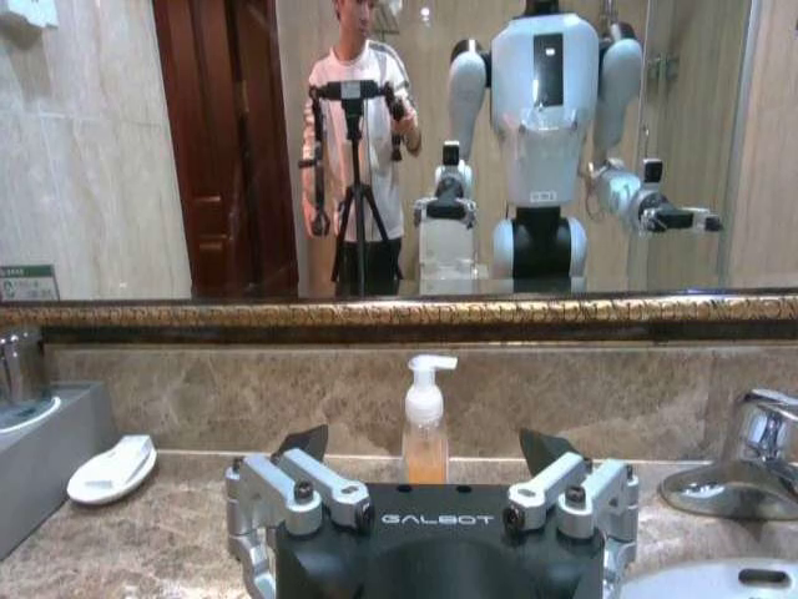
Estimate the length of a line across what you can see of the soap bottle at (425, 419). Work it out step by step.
True span ≈ 4.0 cm
Endpoints: (406, 418), (443, 421)
Span in pixels = √((443 - 406)² + (421 - 418)²) = 37 px
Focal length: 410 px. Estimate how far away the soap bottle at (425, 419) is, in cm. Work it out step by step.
Distance from the camera = focal length × true span / span in pixels = 410 × 4.0 / 37 = 44.3 cm
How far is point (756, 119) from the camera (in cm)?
185.2
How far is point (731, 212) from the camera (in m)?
1.955
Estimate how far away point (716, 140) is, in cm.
200.4
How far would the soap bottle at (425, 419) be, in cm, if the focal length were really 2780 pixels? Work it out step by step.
Distance from the camera = focal length × true span / span in pixels = 2780 × 4.0 / 37 = 300.5 cm
